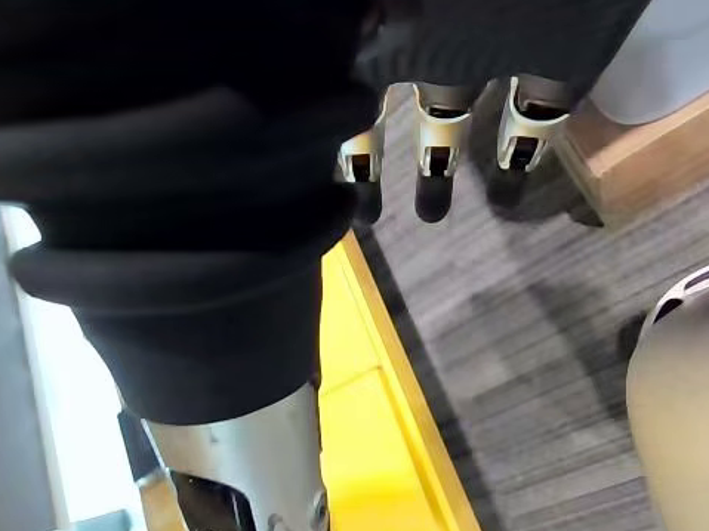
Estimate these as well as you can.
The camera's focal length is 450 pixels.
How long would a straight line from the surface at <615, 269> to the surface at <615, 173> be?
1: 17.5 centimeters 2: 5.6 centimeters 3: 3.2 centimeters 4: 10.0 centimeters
1
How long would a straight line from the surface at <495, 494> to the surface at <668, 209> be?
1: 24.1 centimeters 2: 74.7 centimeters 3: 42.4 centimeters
3
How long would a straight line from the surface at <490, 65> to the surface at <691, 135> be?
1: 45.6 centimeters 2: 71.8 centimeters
1
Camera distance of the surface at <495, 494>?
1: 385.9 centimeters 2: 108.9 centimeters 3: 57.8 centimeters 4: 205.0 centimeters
3
